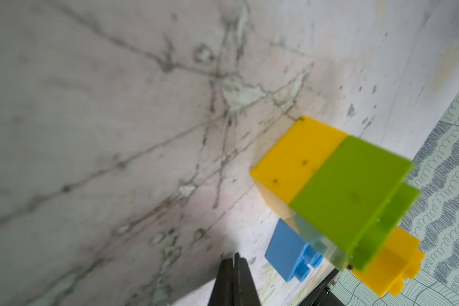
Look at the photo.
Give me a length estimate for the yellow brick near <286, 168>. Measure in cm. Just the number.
3.1
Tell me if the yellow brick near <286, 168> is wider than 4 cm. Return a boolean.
False
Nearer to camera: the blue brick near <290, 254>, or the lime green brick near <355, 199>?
lime green brick
